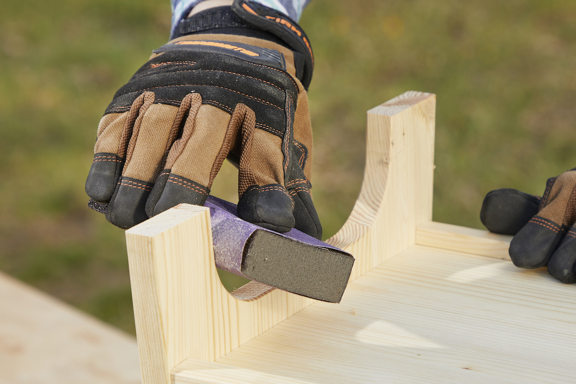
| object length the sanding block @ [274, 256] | 12 centimeters |
